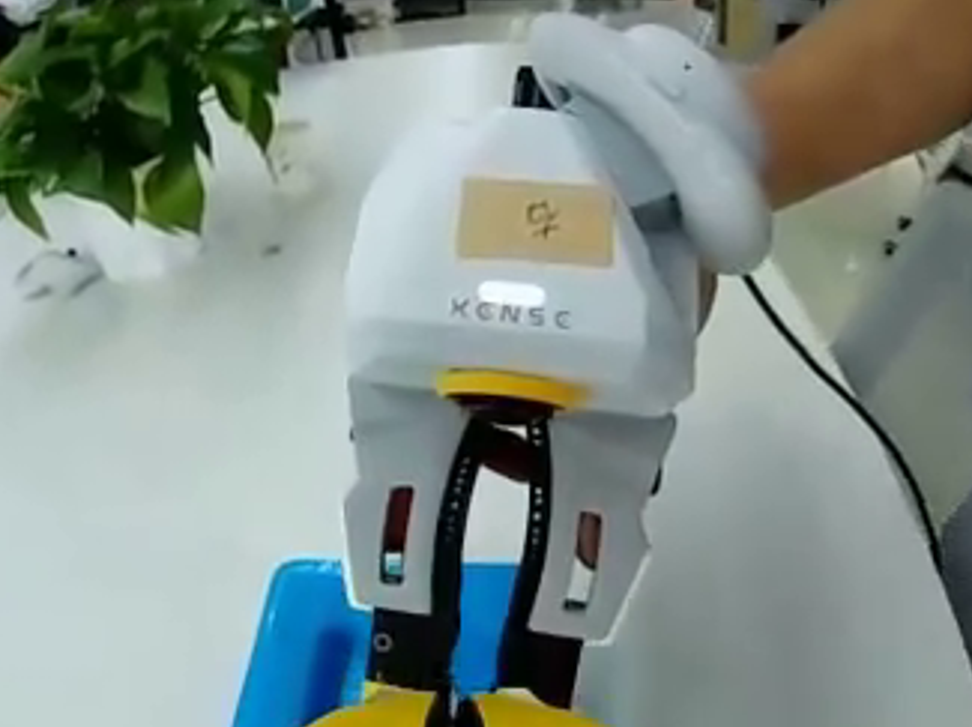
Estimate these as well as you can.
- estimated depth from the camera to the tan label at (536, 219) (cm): 10
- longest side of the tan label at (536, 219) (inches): 1
